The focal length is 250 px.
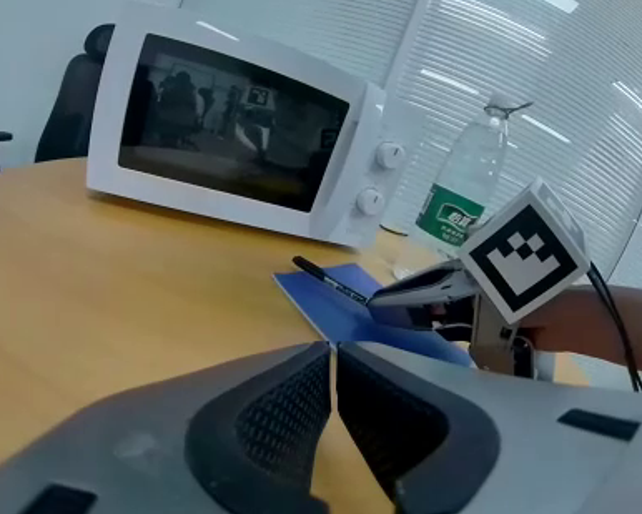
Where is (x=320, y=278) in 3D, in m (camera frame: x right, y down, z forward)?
(-0.001, 0.026, 0.301)

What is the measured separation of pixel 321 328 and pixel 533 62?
101.5 centimetres

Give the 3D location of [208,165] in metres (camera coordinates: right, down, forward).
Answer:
(-0.142, -0.112, 0.287)

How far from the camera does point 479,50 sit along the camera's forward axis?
0.56m

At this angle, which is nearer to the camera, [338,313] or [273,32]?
[338,313]

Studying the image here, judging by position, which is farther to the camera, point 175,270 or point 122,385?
point 175,270

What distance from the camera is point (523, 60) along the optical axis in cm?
52.5

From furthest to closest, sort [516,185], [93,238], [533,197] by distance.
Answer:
1. [516,185]
2. [93,238]
3. [533,197]

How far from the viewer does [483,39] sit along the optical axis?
541 mm

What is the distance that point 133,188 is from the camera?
0.891 feet

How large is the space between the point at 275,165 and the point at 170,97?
154mm

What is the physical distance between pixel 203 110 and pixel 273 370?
29.5 cm

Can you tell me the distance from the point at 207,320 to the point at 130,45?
309 mm

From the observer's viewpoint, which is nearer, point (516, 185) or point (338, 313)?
point (338, 313)

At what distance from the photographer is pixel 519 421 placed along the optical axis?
4.6cm

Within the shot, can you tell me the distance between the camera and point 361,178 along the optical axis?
1.145 feet

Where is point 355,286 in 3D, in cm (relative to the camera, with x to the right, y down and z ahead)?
(4.5, 4.0, 33.0)

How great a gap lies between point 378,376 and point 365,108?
31.2cm

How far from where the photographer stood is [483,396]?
59 millimetres

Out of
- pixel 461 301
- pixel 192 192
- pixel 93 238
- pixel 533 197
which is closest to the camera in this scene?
pixel 533 197

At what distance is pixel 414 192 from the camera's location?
77.8 cm

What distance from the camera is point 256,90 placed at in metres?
0.25

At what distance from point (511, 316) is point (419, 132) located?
11.78 inches
